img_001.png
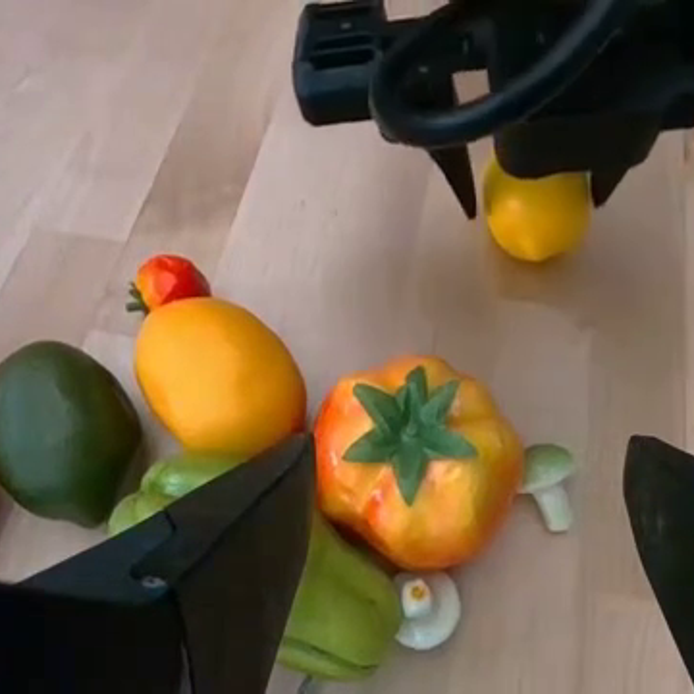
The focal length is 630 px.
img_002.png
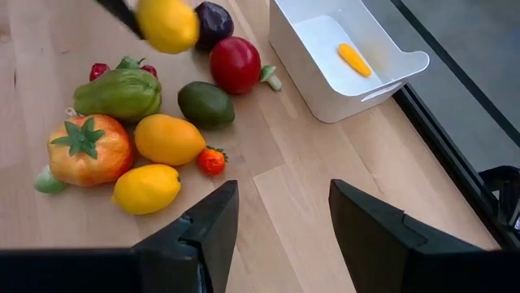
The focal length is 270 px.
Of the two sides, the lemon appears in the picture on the left.
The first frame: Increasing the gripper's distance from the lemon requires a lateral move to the left.
